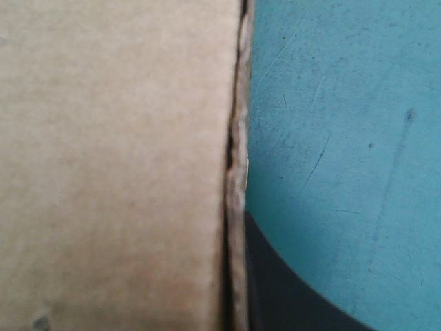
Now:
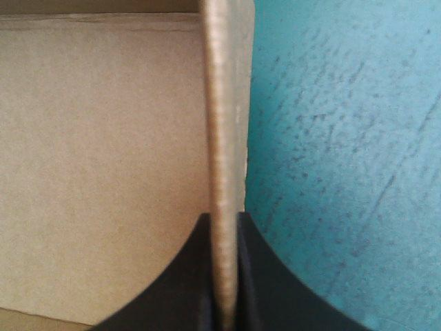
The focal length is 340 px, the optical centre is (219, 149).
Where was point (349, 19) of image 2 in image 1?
out of view
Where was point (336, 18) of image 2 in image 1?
out of view
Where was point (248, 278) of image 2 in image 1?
on the gripper
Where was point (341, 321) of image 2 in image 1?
on the gripper
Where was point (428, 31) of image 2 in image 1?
out of view
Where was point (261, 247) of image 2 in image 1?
on the gripper
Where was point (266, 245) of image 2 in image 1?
on the gripper
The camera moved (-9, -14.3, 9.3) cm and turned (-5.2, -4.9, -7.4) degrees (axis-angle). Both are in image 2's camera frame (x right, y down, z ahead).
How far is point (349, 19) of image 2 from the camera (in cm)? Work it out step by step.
Same point in image 1: out of view, so can't triangulate
Estimated depth ≈ 21.3 cm
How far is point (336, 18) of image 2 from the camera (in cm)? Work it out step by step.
Same point in image 1: out of view, so can't triangulate
Estimated depth ≈ 21.5 cm
